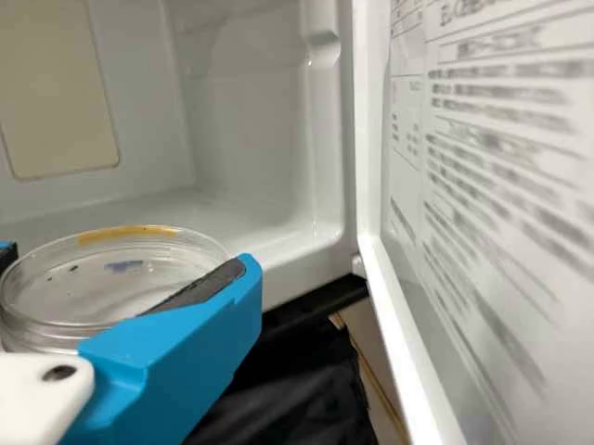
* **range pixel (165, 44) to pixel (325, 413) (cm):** 39
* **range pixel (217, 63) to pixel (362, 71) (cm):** 19
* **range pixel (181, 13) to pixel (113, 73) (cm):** 9
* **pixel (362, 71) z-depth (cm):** 25
